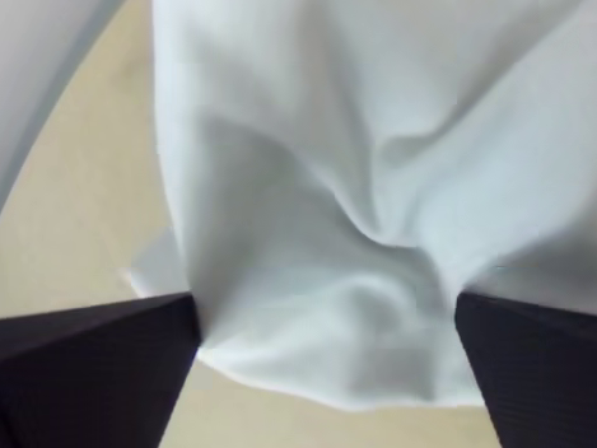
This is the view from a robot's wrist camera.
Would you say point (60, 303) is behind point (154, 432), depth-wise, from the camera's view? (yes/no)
Yes.

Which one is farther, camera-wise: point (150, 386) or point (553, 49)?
Point (553, 49) sits farther back.

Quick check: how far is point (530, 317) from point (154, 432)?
About 0.081 m apart.

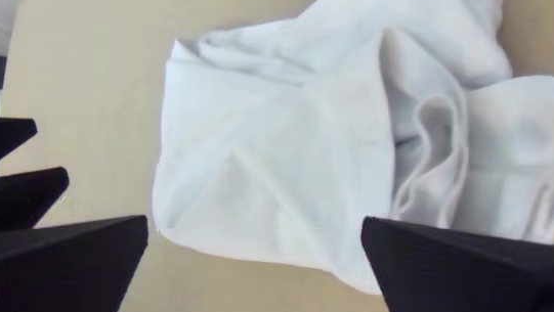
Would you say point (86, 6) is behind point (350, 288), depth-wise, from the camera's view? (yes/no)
Yes.

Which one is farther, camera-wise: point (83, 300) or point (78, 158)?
Point (78, 158) sits farther back.

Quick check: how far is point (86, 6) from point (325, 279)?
About 0.452 m apart.

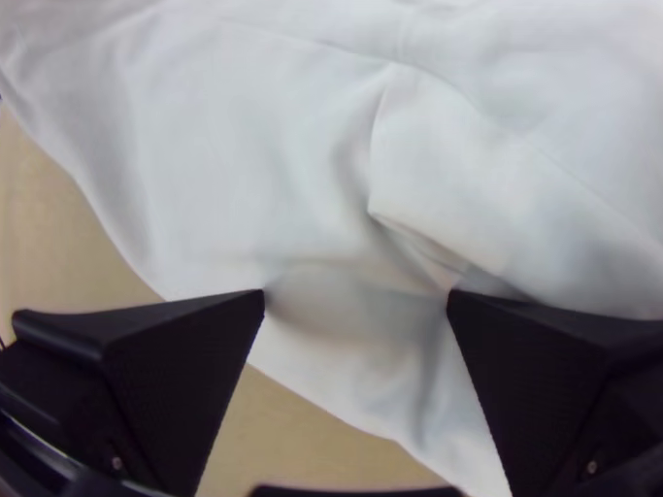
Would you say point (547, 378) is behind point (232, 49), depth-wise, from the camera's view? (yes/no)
No.

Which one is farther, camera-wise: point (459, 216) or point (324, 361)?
Point (324, 361) sits farther back.

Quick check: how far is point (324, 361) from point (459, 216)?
About 0.078 m apart.

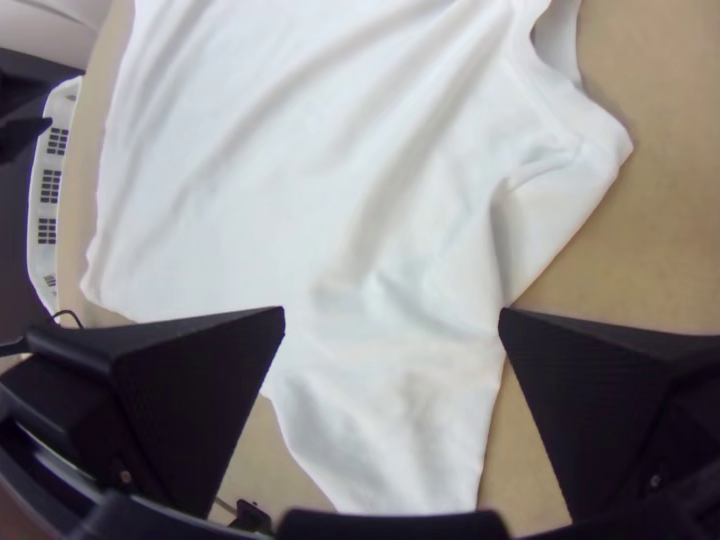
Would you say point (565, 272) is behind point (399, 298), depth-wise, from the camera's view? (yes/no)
No.

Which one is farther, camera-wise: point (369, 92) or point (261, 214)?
Point (261, 214) sits farther back.

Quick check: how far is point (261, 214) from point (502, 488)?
About 0.279 m apart.

